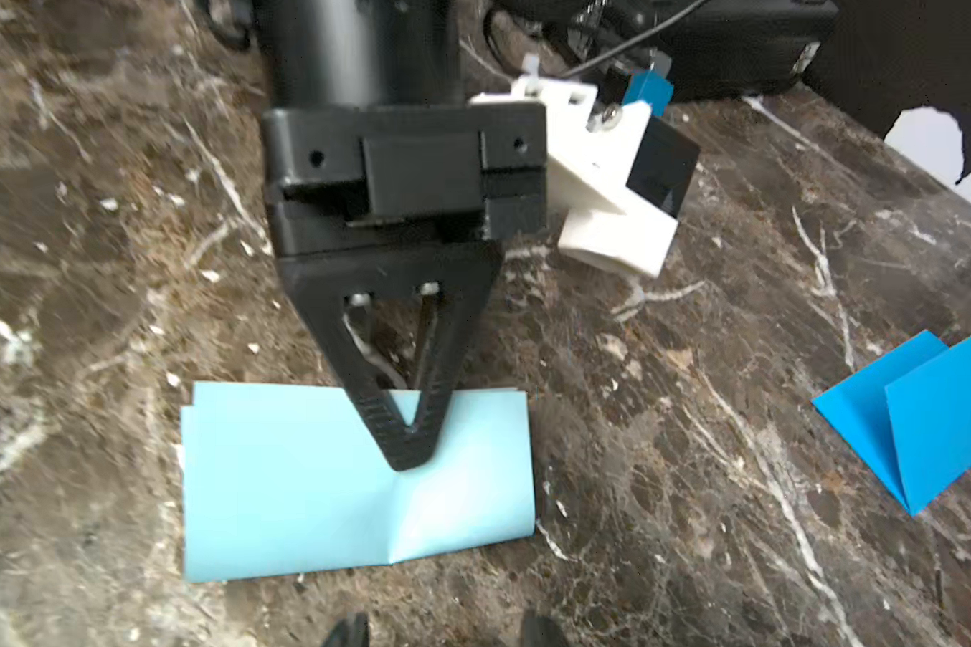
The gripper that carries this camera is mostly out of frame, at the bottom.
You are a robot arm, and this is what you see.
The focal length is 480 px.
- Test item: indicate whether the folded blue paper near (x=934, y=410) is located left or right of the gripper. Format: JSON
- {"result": "right"}
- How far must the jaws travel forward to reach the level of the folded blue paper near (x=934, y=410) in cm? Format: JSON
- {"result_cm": 13.2}
